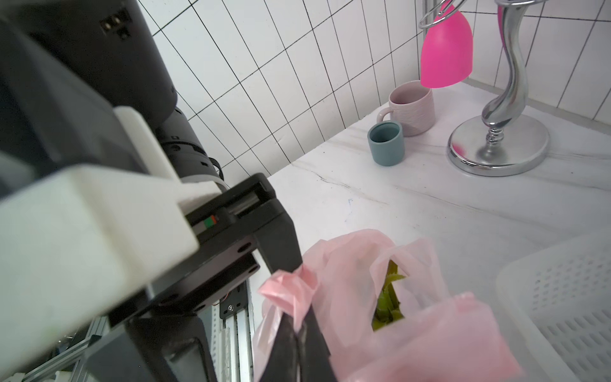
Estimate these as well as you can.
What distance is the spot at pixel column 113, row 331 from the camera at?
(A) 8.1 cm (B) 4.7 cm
(A)
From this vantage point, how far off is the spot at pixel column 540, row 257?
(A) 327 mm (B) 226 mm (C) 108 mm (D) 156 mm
(B)
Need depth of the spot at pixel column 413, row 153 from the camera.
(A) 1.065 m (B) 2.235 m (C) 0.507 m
(C)
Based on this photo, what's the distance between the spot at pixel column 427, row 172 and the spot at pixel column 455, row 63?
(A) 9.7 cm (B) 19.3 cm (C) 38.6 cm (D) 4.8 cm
(B)
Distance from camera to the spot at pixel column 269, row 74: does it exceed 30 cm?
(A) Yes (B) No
(A)
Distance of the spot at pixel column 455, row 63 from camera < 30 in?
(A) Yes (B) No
(A)
